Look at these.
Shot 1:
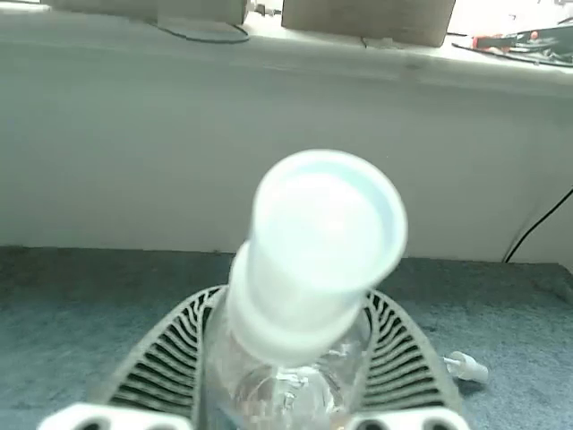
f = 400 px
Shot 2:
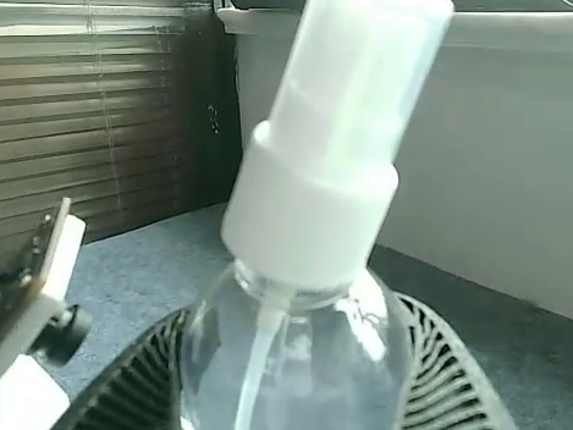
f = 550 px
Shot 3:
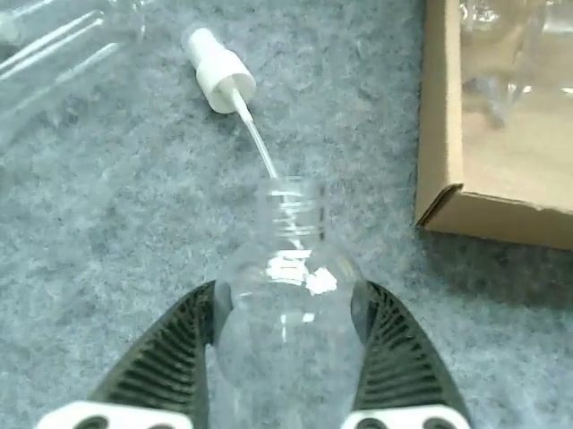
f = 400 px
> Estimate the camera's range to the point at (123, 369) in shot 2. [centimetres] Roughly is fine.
approximately 10 cm
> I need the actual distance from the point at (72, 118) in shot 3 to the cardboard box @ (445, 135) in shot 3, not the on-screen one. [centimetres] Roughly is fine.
approximately 17 cm
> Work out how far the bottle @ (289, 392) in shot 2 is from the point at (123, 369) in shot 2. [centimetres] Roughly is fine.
approximately 3 cm
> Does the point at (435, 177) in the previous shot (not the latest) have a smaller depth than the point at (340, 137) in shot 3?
no
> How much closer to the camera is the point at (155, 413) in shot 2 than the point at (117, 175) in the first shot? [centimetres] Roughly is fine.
38 cm
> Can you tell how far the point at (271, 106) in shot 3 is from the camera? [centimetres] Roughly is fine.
approximately 19 cm
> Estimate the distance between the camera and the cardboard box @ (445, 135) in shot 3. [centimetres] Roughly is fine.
approximately 14 cm
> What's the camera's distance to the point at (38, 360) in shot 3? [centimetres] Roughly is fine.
approximately 15 cm
